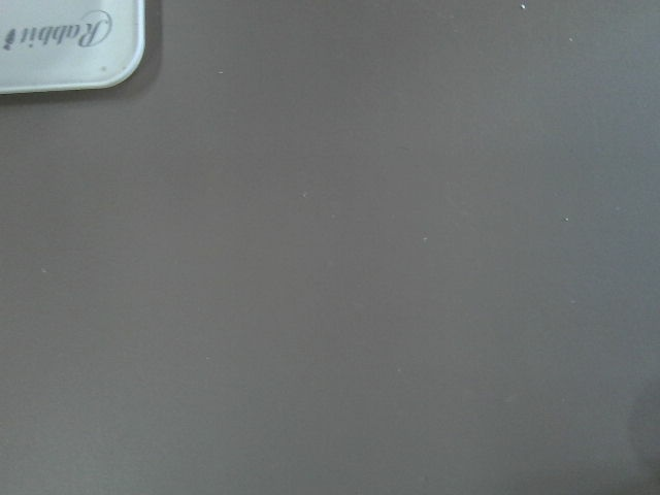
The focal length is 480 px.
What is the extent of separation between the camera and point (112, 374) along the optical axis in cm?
36.6

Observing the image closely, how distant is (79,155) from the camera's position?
0.367 m

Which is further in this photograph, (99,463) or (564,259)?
(99,463)

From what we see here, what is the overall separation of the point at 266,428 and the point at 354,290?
12.3 cm

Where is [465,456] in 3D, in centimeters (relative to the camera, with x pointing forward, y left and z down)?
(34.9, -9.8, 15.0)

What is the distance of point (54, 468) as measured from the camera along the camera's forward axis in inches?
14.59

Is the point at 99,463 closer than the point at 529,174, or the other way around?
the point at 529,174

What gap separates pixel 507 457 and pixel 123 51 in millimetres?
412

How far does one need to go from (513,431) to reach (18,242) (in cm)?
39.9

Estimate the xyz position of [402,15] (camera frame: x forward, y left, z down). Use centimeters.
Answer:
(35.0, -5.3, -17.1)

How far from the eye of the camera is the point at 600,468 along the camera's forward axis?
343 millimetres

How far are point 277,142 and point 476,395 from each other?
0.773ft

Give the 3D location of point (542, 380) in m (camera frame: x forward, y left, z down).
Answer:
(0.345, -0.153, 0.093)

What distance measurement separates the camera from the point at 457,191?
34.7 centimetres

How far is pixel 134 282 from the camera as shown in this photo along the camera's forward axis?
36.4 cm

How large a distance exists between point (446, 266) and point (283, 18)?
21.9cm

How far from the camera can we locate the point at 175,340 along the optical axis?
0.363m

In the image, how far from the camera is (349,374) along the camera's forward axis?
0.354m

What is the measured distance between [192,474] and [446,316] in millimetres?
225

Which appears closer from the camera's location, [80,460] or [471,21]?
[471,21]

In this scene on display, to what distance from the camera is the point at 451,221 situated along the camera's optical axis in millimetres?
348
